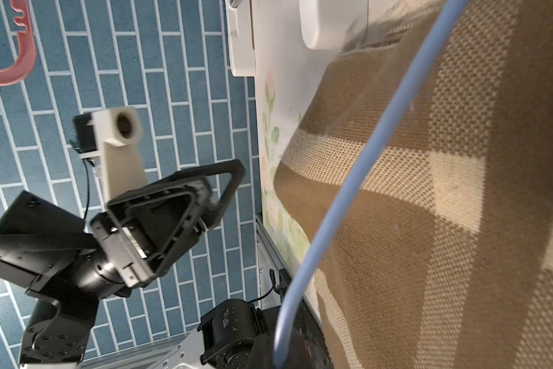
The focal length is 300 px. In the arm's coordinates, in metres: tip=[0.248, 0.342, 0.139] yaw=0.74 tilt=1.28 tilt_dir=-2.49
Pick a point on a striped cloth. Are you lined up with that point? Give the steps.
Striped cloth: at (500, 280)
Where the gripper would land if lowered straight down: (454, 298)
Error right in the image ≈ 0.012 m
Error up in the image ≈ 0.018 m
Image right, in the arm's axes = (cos(yaw), sin(yaw)) = (cos(0.74), sin(0.74)) = (0.738, 0.674)
Image up, in the arm's axes = (-sin(yaw), cos(yaw)) = (-0.674, 0.738)
Move = error right × image right + error up × image up = 0.012 × (0.738, 0.674) + 0.018 × (-0.674, 0.738) = (-0.003, 0.021) m
Goal = tip + move = (0.248, 0.342) + (-0.003, 0.021) = (0.245, 0.363) m
Distance to move = √((-0.003)² + 0.021²) = 0.021 m
Lined up (within 0.02 m)? 0.021 ≥ 0.02, so no
